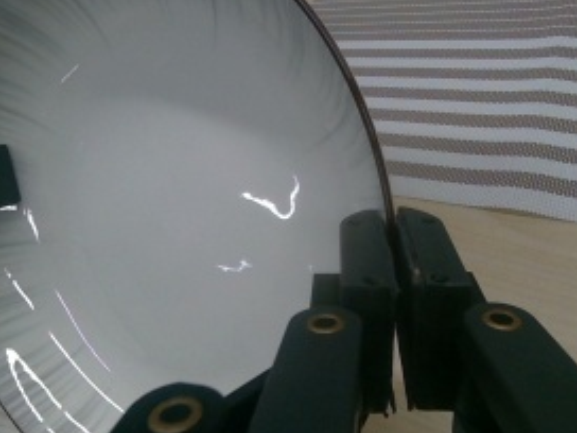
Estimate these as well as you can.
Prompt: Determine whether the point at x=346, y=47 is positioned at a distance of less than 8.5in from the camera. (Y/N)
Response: N

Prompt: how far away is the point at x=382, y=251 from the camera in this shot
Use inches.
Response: 3.5in

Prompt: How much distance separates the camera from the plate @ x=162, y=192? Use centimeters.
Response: 17.7cm

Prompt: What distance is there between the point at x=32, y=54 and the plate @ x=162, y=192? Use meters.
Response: 0.064m

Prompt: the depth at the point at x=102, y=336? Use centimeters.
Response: 18.9cm

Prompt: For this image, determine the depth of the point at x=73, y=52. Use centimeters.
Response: 17.1cm

